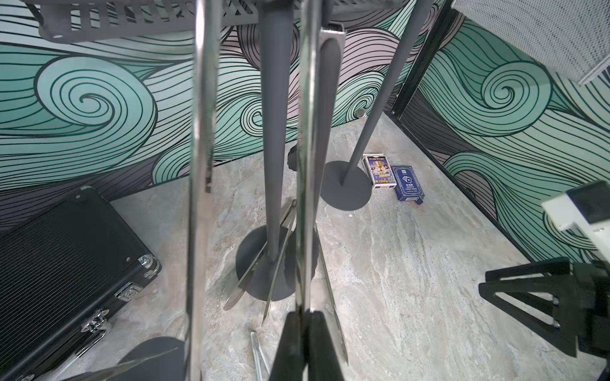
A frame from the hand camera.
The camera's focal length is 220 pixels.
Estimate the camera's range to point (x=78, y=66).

About 31.3 centimeters

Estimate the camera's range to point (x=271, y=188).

About 24.3 centimeters

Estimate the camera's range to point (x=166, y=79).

About 38.0 centimeters

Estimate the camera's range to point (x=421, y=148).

About 67.5 centimeters

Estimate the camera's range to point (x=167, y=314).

About 36.9 centimeters

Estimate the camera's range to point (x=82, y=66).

About 31.4 centimeters

